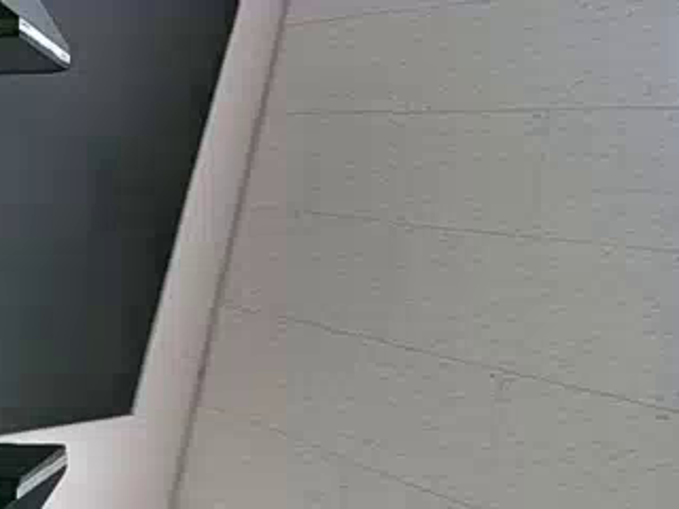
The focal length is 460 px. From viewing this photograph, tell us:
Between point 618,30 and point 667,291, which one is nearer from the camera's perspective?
point 667,291

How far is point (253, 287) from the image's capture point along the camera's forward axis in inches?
50.95

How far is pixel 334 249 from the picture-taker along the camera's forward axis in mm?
1216

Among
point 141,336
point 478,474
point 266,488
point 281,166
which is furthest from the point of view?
point 281,166

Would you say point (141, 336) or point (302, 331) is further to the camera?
point (302, 331)

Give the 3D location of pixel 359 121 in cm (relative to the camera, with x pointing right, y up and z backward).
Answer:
(5.2, 36.0, -125.6)

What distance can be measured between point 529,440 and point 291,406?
1.828 feet

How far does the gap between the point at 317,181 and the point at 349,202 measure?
120mm

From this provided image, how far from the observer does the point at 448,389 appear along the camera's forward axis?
104.3cm

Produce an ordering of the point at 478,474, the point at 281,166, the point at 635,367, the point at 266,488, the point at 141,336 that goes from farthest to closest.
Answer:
the point at 281,166, the point at 266,488, the point at 141,336, the point at 478,474, the point at 635,367

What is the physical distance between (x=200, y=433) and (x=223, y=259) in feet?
1.659

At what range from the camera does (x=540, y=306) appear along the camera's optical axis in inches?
39.50

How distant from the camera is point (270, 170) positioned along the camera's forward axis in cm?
134.2

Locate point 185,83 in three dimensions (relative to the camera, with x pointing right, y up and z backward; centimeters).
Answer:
(-36.1, 40.1, -104.8)

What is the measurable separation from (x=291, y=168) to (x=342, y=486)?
847mm

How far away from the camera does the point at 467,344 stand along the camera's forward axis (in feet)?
3.429

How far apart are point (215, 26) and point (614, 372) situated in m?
1.164

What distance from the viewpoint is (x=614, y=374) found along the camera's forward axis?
930mm

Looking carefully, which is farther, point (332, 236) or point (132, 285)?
point (332, 236)

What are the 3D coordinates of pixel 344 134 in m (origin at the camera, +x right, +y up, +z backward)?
(0.012, 0.329, -1.267)

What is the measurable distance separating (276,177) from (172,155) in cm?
34.6

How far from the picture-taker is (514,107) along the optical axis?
1.101 meters

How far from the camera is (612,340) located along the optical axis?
3.094ft
